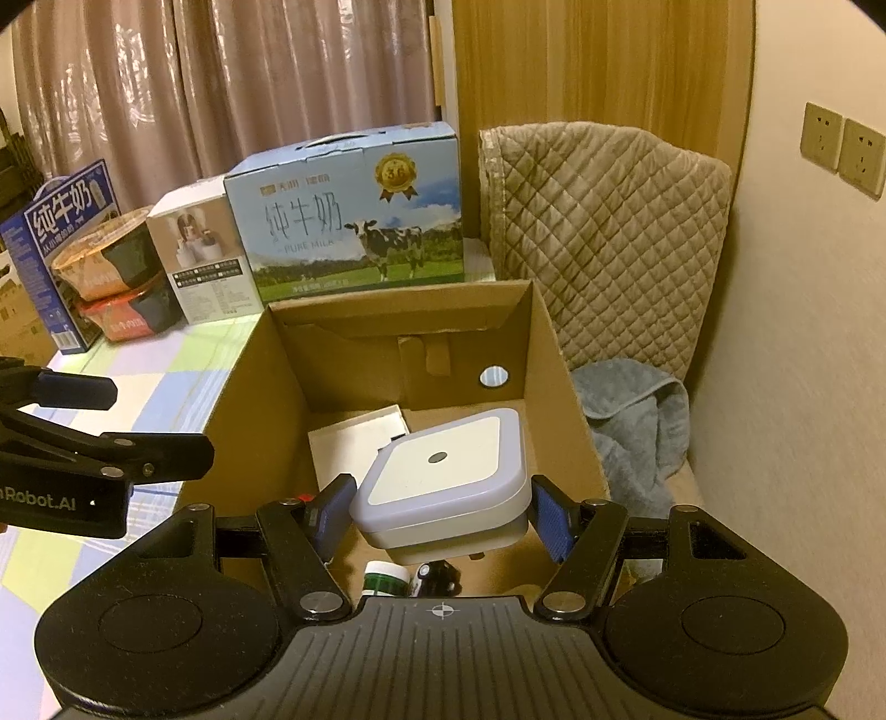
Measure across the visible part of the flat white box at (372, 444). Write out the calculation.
True size ~ 9.0 cm
Edge pixels: (313, 465), (409, 432)
Size in pixels = sqrt((409 - 313)**2 + (465 - 432)**2) = 102 px
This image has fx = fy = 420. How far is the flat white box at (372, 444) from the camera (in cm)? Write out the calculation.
Depth = focal length * true size / size in pixels = 420 * 9.0 / 102 = 37.1 cm
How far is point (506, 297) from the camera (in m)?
0.302
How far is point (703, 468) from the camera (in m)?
0.756
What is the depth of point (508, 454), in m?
0.124
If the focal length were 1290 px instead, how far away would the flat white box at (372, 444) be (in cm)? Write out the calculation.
Depth = focal length * true size / size in pixels = 1290 * 9.0 / 102 = 113.8 cm
